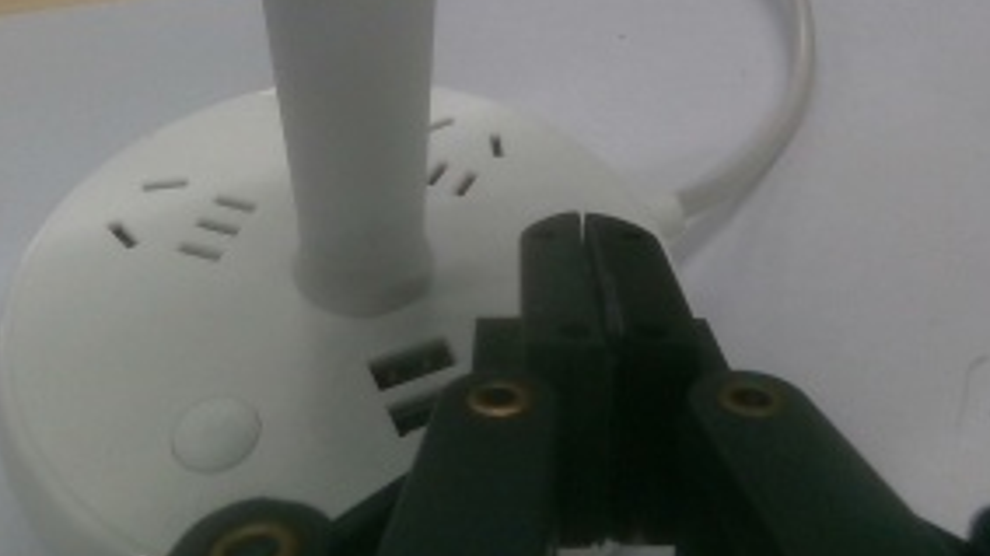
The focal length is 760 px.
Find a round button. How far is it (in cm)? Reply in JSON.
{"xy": [218, 431], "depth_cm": 10.7}
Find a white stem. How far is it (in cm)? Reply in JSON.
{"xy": [344, 40], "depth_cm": 9.2}
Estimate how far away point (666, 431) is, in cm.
7.4
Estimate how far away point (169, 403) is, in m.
0.109
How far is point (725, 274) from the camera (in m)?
0.181
